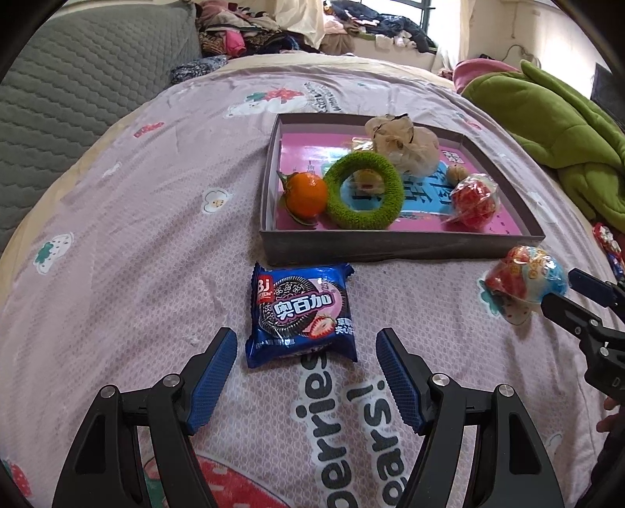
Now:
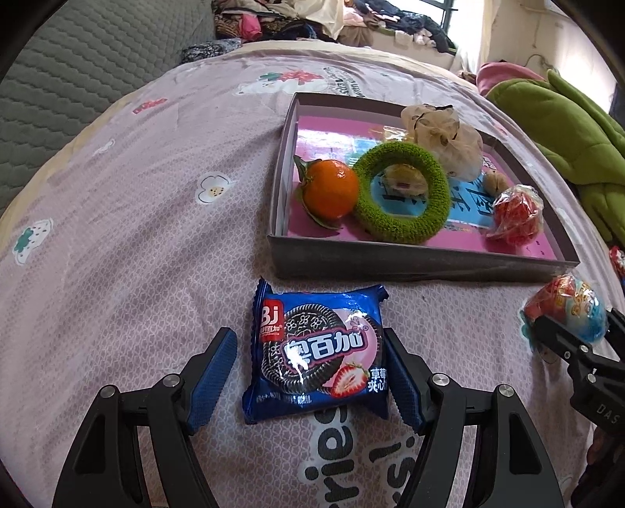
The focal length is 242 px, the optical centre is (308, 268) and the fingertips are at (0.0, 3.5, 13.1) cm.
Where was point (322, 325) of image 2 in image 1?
[301, 290]
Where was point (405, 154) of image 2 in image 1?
[365, 161]
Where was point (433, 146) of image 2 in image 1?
[391, 151]
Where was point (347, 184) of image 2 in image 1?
[317, 190]
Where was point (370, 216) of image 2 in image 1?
[338, 213]
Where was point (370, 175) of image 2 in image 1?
[339, 181]
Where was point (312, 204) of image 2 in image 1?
[292, 207]
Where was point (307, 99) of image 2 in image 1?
[288, 119]
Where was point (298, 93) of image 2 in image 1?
[280, 115]
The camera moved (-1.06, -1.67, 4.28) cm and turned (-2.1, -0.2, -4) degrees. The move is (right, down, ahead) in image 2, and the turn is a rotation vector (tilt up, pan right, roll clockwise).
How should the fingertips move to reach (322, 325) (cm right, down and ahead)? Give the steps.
Same point in image 1: (301, 290)
Lens distortion: small
Without the rotation = (301, 290) rotated by (2.1, 0.2, 4) degrees = (301, 281)
Shift in y = 281 - 325 = -44 px
Pixels from centre = 281 - 268 = 13 px
Depth = (focal length * move down - pixels from centre * move ahead) / shift = (242 * (-1.67) - 13 * 4.28) / (-44) = (-404.14 - 55.64) / (-44) = -459.78 / (-44) = 10.4 cm
Right of the camera = (x - centre x) * depth / focal length = (322 - 308) * 10.4 / 242 = 0.6 cm
Down from the camera = (y - centre y) * depth / focal length = (325 - 268) * 10.4 / 242 = 2.4 cm
Offset = (right, down, depth) - fingertips = (0.6, 2.4, 10.4) - (0.0, 3.5, 13.1) = (0.6, -1.1, -2.7) cm
If I closed now, would that point be between the fingertips? maybe
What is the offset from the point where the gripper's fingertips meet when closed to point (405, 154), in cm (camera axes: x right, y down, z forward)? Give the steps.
Same point in image 1: (365, 161)
Lens distortion: too large to triangulate
Depth by eye ~ 14.3 cm
Right of the camera ~ 6.6 cm
Down from the camera ~ -7.8 cm
Offset = (right, down, depth) - fingertips = (6.6, -7.8, 14.3) - (0.0, 3.5, 13.1) = (6.6, -11.3, 1.2) cm
If I closed now, would that point be between the fingertips? no
